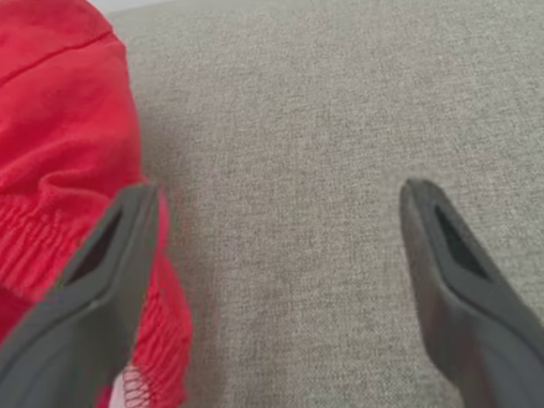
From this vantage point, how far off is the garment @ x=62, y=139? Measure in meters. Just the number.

0.163

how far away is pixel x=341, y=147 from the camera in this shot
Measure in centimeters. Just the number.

22.5

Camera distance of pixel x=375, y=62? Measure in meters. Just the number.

0.264

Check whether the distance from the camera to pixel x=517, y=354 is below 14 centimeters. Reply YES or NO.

YES

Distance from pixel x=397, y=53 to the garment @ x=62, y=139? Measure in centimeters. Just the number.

15.9

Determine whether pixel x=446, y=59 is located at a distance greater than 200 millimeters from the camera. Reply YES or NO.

YES

